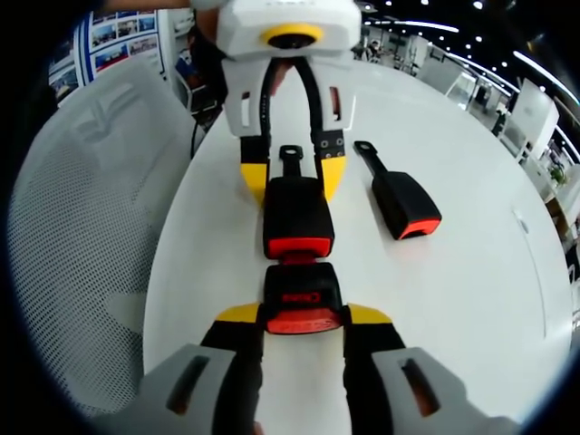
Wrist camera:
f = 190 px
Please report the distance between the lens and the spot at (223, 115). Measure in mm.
301 mm.
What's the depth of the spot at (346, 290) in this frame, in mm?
134 mm.
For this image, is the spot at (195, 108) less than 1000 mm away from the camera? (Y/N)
N.
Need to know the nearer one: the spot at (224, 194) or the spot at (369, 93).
The spot at (224, 194).
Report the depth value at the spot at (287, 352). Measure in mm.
107 mm.
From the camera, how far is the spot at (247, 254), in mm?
149 mm.
